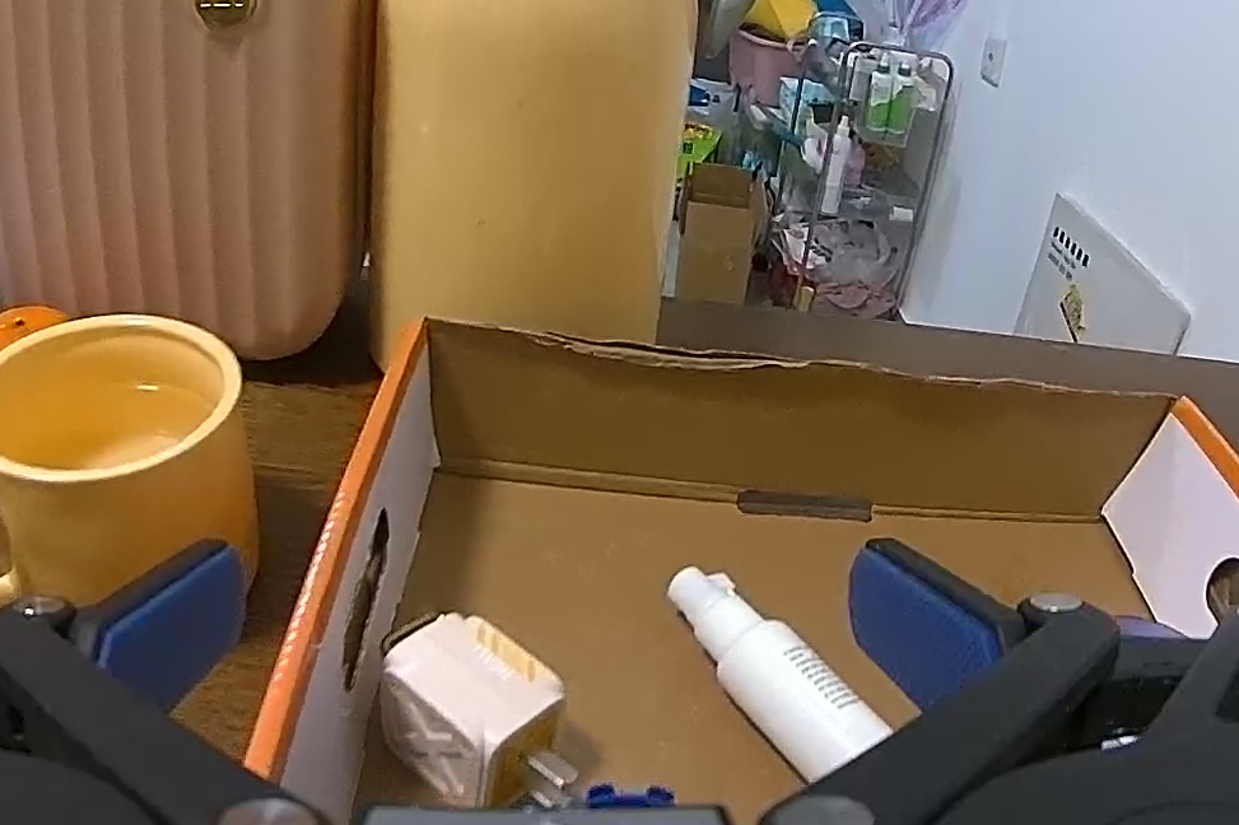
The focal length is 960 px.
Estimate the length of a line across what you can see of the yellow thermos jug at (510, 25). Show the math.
Actual size ≈ 13.2 cm
Endpoints: (381, 4), (692, 56)
Apparent size = √((692 − 381)² + (56 − 4)²) = 315 px
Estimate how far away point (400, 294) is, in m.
0.42
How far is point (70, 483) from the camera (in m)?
0.24
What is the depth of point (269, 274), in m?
0.40
